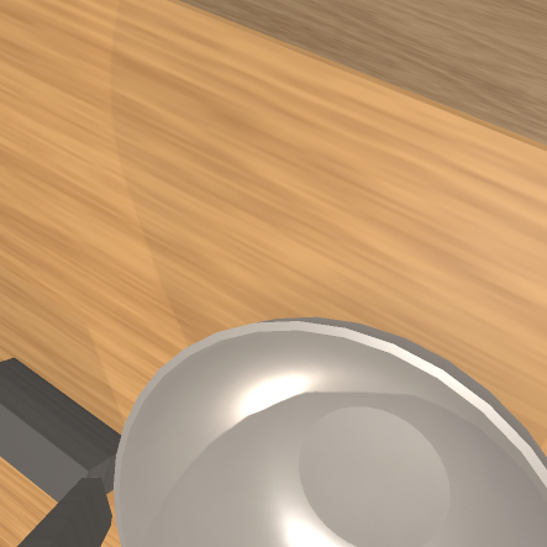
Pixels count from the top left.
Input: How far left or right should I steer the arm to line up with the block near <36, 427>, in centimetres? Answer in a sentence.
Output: The off-center distance of the block near <36, 427> from the gripper centerline is 16.8 centimetres to the left.
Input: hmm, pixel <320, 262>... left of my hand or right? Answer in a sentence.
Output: Horizontally, pixel <320, 262> is offset from the gripper to the left.
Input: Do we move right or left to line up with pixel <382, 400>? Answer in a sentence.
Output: To bring the tool in line with pixel <382, 400>, nudge it right.
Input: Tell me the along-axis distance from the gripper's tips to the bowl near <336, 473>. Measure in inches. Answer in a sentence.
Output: For the fingertips to be even with the bowl near <336, 473>, the arm must advance 4.2 inches.
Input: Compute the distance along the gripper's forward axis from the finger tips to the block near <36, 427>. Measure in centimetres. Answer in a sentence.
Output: Projected onto the approach axis, the distance from the fingertips to the block near <36, 427> comes to 14.1 centimetres.
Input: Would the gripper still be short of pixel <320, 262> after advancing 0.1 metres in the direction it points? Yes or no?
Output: yes
